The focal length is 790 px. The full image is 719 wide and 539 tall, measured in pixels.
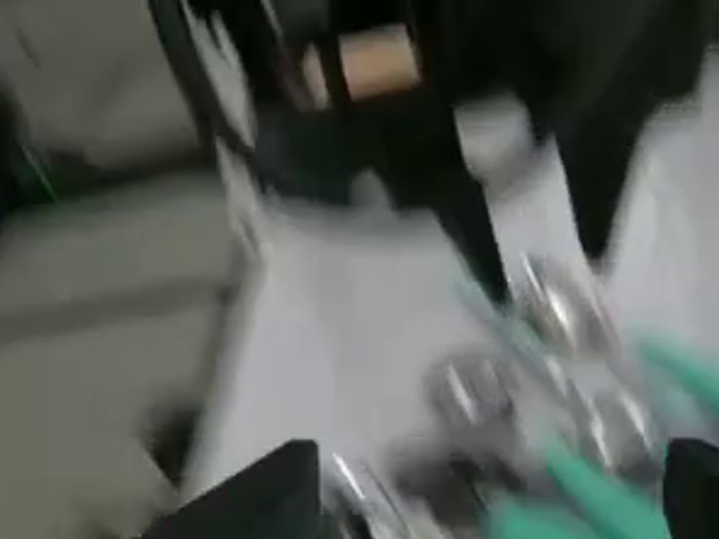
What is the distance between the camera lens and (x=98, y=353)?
2.043m

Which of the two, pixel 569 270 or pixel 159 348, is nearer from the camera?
pixel 569 270

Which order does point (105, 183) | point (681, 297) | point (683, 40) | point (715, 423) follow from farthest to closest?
point (105, 183) → point (681, 297) → point (715, 423) → point (683, 40)

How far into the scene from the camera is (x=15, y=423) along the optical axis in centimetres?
192.1

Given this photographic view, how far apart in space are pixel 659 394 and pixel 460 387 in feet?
0.298

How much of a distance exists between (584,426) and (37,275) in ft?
7.988

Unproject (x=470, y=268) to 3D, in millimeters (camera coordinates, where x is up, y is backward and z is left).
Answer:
(0, -289, -41)

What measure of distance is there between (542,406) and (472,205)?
0.421 ft

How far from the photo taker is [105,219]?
267.5cm

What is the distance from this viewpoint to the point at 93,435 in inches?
69.89

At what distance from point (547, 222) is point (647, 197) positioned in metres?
0.059

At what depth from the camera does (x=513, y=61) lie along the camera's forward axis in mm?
233

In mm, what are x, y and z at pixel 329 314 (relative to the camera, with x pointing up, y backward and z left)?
(-27, -458, 17)

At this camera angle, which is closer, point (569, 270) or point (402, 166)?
point (402, 166)

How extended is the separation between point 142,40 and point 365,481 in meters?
4.076

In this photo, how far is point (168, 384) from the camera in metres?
1.840

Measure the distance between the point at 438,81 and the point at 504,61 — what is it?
21mm

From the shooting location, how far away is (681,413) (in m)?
0.312

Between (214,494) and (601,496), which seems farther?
(601,496)

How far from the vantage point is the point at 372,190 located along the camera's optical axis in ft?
0.812

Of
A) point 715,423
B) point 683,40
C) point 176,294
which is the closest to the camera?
point 683,40

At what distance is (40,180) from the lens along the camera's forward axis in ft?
2.268

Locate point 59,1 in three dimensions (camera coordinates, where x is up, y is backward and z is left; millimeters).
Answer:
(1634, -5082, 1826)
